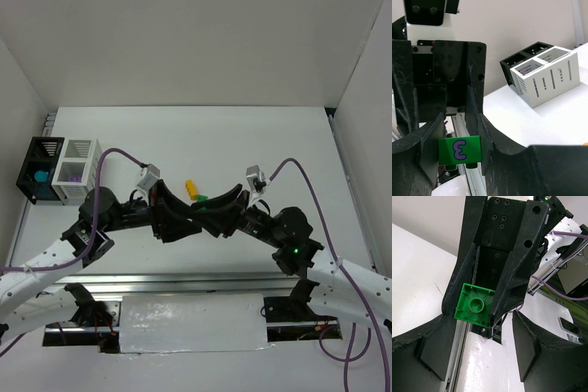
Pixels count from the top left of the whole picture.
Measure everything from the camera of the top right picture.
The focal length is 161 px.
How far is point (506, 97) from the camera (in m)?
0.69
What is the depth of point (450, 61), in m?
0.19
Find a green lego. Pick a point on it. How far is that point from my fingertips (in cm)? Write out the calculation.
Where the fingertips would meet: at (460, 117), depth: about 14.9 cm
Green lego: at (459, 150), depth: about 11.9 cm
Ahead = object depth - fingertip depth = 11.9 - 14.9 = -3.0 cm
Right of the fingertips: about 0.0 cm
Down from the fingertips: about 2.0 cm
Straight-line distance = sqrt(ahead^2 + right^2 + down^2) = sqrt((-3.0)^2 + 0.0^2 + 2.0^2) = 3.6 cm
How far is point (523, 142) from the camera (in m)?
0.48
